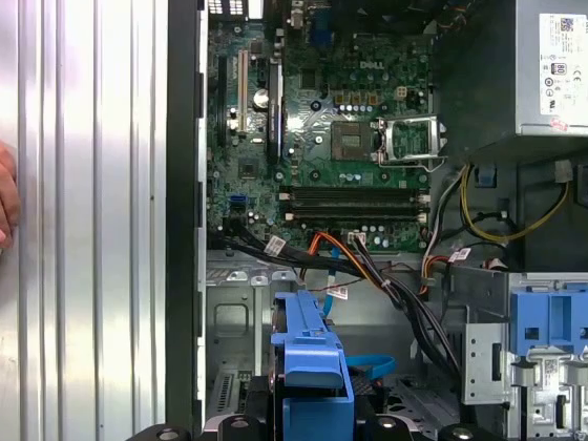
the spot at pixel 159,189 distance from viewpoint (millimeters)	454
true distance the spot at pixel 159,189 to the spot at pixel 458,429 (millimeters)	404
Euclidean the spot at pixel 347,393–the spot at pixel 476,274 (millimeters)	266
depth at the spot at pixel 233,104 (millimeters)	440
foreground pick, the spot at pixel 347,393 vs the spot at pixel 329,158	spot at pixel 347,393
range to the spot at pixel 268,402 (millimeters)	128
